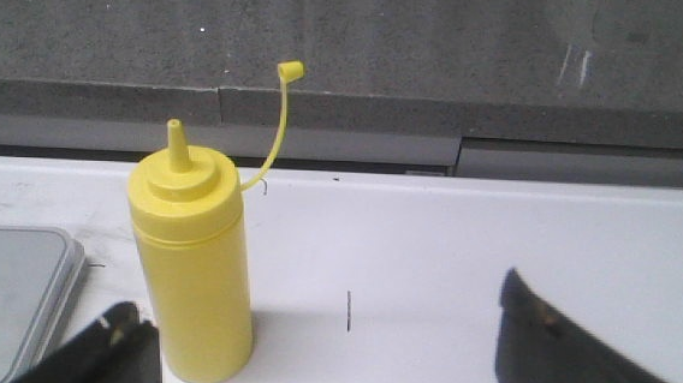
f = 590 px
Left or right: which way must the jaws travel to line up with the yellow bottle seen at (186, 204)?
(a) left
(b) right
-> (a)
how far is the yellow bottle seen at (186, 204) in front of gripper along the direction its pointing
(a) 312 mm
(b) 535 mm
(c) 106 mm
(d) 181 mm
-> (d)
